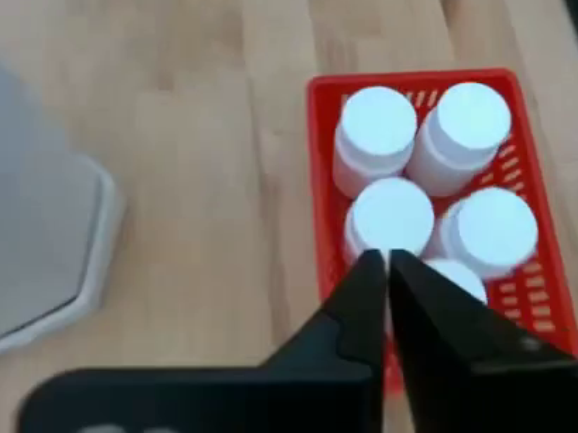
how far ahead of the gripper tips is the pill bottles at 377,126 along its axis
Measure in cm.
11.4
